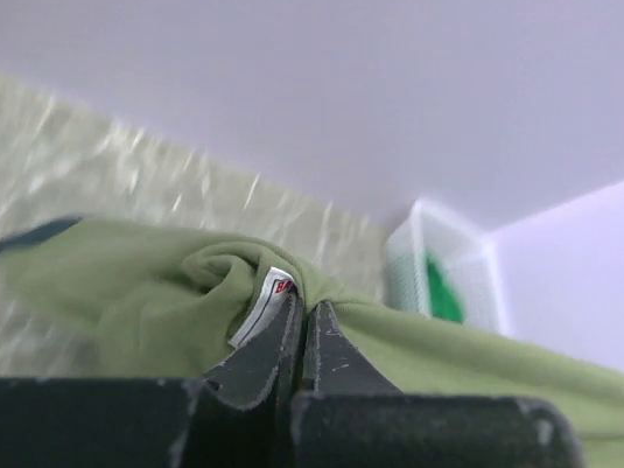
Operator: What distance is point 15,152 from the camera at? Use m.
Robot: 0.486 metres.
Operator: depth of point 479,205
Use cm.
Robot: 84.5 centimetres.
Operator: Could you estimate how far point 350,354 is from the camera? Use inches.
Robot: 3.7 inches.
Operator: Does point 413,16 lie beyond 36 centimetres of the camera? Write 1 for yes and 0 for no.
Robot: 1
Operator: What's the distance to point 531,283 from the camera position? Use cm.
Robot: 85.5 centimetres.
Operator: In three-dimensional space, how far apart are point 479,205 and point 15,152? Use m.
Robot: 0.721 metres.
